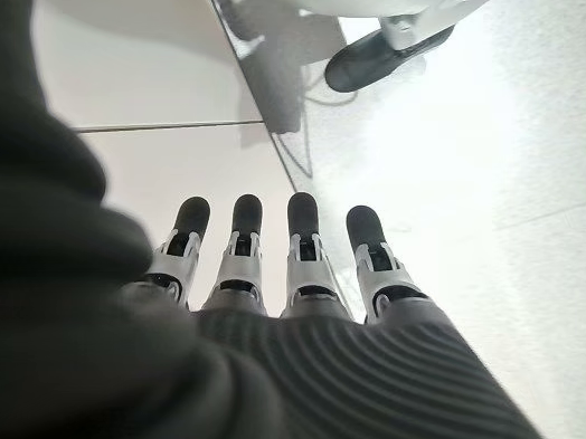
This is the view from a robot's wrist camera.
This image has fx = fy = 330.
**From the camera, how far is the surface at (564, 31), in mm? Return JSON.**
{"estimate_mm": 476}

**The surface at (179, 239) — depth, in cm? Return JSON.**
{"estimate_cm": 10.3}

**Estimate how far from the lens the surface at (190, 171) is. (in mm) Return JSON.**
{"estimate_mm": 267}

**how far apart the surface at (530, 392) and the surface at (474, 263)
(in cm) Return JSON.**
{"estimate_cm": 25.7}

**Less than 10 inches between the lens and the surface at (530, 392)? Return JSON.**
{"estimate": false}

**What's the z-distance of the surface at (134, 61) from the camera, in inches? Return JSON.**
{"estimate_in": 9.7}

